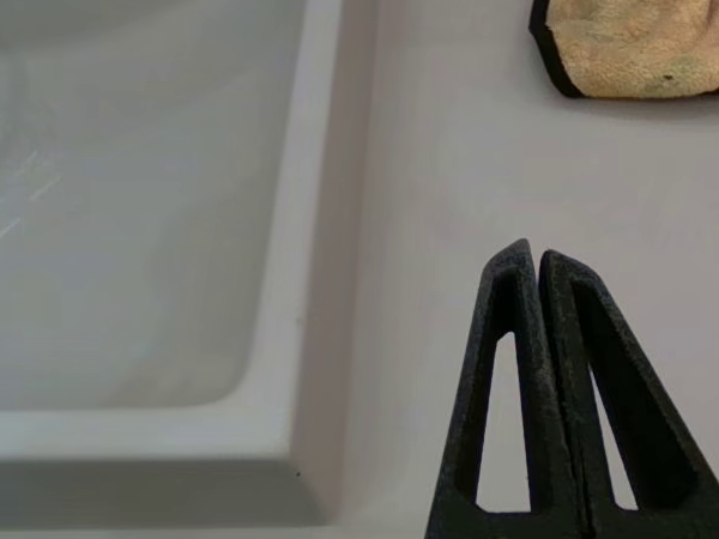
the spot at pixel (100, 417) depth estimate: 21 centimetres
the spot at pixel (173, 310) depth (from camera): 33 centimetres
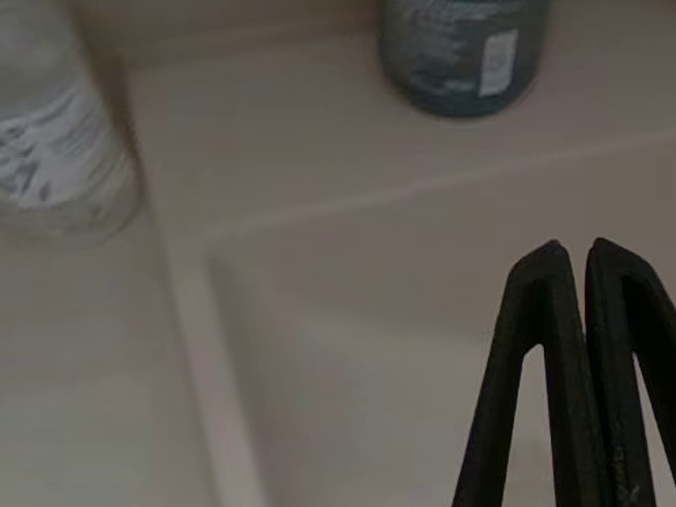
the spot at pixel (80, 417) depth estimate: 40 centimetres
the spot at pixel (148, 396) depth (from camera): 41 centimetres
